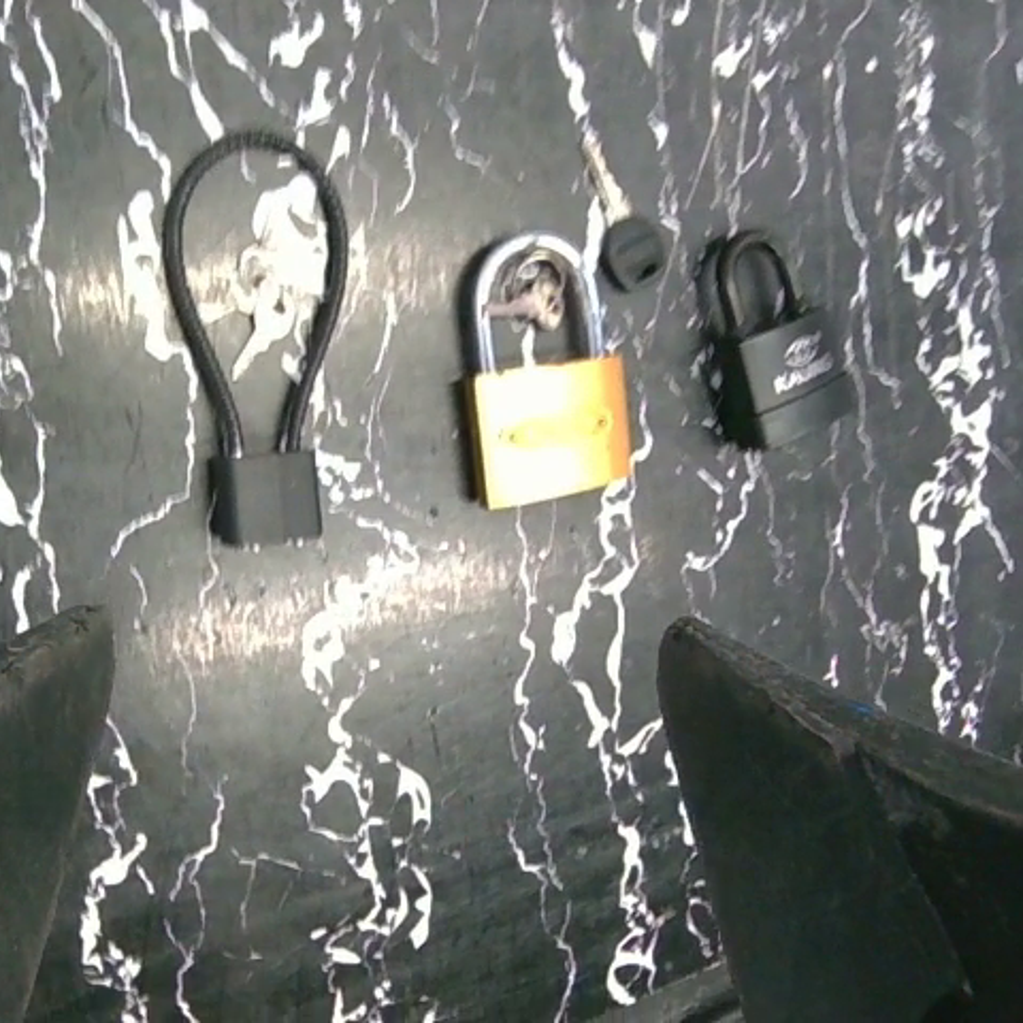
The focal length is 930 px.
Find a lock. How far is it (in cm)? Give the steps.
Location: (548, 410)
Endpoints: (532, 232), (556, 497)
Size in the image = sqrt((556 - 532)**2 + (497 - 232)**2) = 266 px
Physical size ~ 10.1 cm
Depth = focal length * physical size / size in the image = 930 * 10.1 / 266 = 35.3 cm
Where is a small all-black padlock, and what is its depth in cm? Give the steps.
Location: (781, 393)
Endpoints: (724, 243), (798, 436)
Size in the image = sqrt((798 - 724)**2 + (436 - 243)**2) = 207 px
Physical size ~ 8.6 cm
Depth = focal length * physical size / size in the image = 930 * 8.6 / 207 = 38.6 cm
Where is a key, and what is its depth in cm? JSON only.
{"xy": [636, 254], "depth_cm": 37.4}
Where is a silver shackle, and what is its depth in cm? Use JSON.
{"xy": [542, 244], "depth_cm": 34.8}
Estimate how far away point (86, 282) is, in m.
0.30
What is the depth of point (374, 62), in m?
0.32
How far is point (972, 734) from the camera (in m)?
0.50
